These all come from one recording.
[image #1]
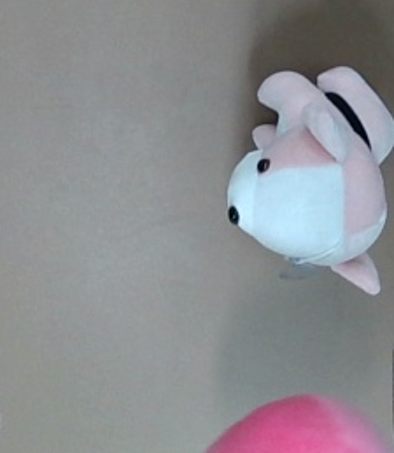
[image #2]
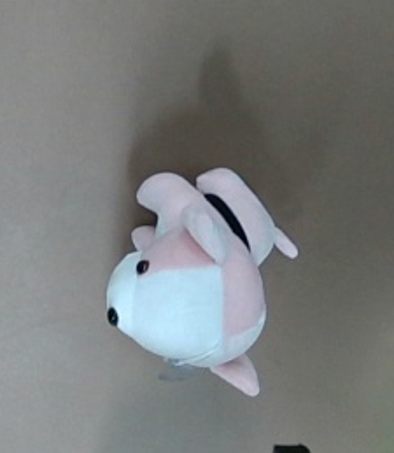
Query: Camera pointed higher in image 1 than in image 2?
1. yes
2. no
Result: 2. no
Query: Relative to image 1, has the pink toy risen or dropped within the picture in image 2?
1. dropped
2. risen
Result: 1. dropped
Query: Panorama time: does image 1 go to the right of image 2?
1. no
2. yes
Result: 1. no
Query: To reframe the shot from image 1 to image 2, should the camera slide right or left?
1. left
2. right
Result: 2. right
